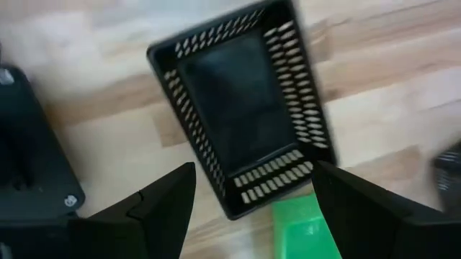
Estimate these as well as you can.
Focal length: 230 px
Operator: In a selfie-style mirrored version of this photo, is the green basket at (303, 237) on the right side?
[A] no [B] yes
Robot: [A] no
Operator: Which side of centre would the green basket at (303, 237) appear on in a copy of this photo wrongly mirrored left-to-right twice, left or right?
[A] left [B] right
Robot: [B] right
